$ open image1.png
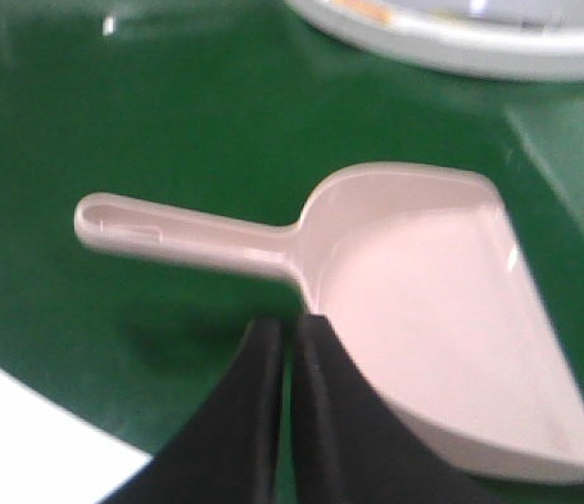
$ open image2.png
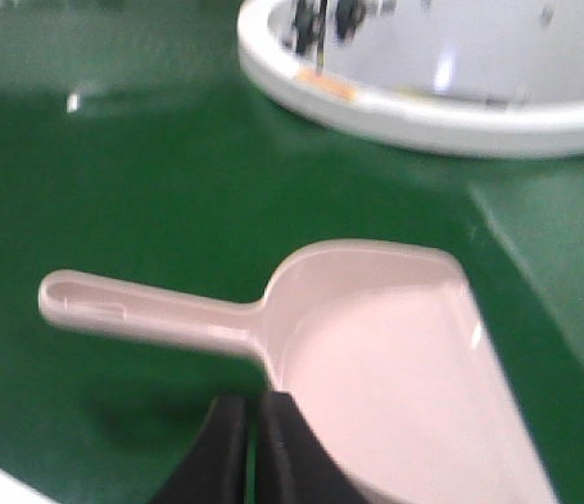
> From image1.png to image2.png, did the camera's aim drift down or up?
up
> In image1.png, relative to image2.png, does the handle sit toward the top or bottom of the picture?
top
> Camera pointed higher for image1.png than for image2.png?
no
